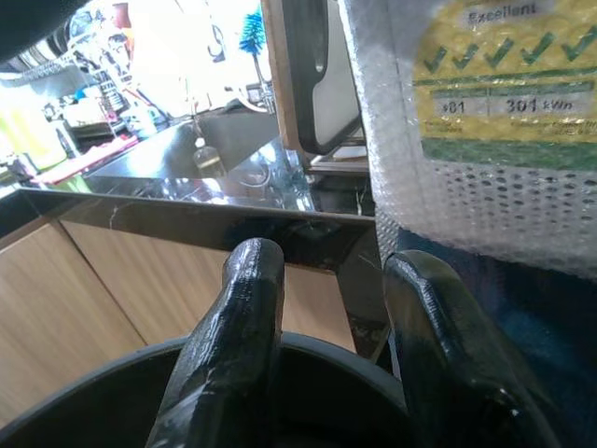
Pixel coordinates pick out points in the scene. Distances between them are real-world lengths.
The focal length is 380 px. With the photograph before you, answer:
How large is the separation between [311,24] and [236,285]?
0.366 m

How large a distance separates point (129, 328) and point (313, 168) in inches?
38.98

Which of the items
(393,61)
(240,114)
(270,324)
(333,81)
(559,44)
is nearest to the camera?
(270,324)

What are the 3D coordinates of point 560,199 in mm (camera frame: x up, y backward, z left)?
(11, -180, -123)

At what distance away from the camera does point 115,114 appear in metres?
1.270

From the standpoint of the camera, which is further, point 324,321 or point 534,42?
point 324,321

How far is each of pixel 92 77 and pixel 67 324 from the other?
0.806 m

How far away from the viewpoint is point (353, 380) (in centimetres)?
15.4

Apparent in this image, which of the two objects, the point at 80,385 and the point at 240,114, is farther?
the point at 240,114

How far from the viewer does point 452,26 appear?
162 millimetres

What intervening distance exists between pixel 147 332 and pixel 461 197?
41.13 inches

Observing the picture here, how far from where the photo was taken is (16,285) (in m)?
1.038

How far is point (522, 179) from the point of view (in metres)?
0.185

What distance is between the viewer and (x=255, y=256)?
0.089m

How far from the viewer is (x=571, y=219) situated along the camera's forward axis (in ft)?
0.602

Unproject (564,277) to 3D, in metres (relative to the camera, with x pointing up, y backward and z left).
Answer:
(-0.030, -0.209, -0.145)

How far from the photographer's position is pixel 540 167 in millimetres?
175

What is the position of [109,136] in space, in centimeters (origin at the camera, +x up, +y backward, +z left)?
(29.4, -129.8, 65.7)

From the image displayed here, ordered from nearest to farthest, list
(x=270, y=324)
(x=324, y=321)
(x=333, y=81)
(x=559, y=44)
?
(x=270, y=324), (x=559, y=44), (x=333, y=81), (x=324, y=321)

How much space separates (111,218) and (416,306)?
94.0cm

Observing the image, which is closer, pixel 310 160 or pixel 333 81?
pixel 333 81

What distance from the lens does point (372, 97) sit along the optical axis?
0.707 feet

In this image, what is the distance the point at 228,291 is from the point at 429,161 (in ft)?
0.558
